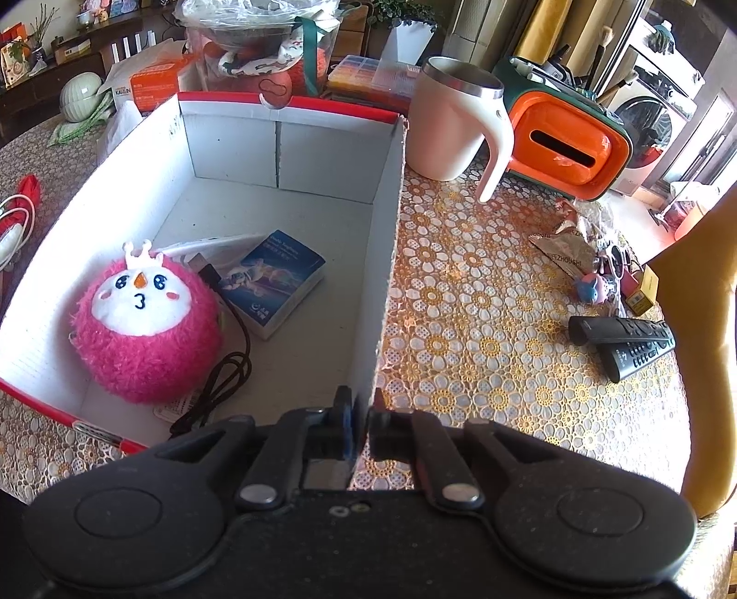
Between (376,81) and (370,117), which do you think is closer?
(370,117)

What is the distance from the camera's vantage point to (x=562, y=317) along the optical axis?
30.6cm

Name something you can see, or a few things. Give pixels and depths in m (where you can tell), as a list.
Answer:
- blue book (272, 281): 0.237 m
- pink plush toy (143, 332): 0.158 m
- black cable (226, 369)

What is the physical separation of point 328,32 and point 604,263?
42.9 cm

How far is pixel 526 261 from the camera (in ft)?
1.096

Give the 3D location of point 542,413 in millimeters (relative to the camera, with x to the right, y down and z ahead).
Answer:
(152, 83, 254)

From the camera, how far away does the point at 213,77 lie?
1.151ft

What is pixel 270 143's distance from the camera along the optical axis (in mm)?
273

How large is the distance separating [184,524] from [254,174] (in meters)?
0.325

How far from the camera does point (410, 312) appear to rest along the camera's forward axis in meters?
0.281

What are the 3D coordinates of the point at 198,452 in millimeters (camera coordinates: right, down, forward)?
(-39, 32, 70)

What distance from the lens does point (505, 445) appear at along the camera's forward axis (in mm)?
72

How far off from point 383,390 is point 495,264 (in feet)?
0.579

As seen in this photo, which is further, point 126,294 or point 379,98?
point 379,98

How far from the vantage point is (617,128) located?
0.280 meters

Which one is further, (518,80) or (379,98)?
(379,98)

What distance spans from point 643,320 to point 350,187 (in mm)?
353

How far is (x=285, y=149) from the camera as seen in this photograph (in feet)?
0.908
